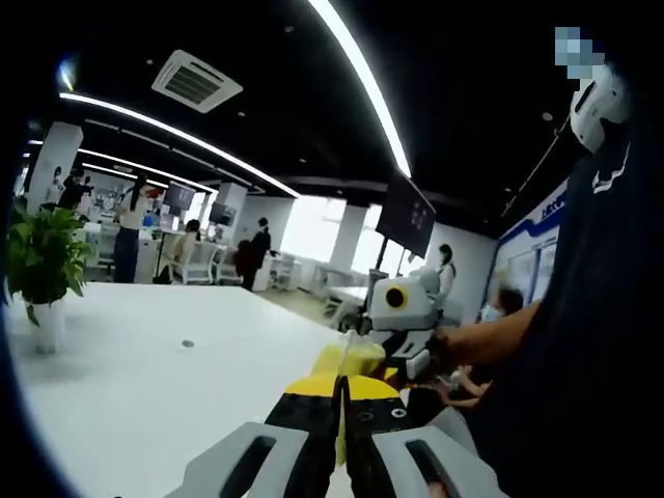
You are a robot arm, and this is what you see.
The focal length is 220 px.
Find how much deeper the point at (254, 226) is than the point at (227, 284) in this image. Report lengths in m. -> 2.74
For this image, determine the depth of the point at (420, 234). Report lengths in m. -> 1.25
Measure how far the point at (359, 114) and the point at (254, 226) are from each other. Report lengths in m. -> 4.31
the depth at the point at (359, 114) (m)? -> 2.16
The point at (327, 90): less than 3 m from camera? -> Yes
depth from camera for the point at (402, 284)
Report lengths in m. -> 0.26
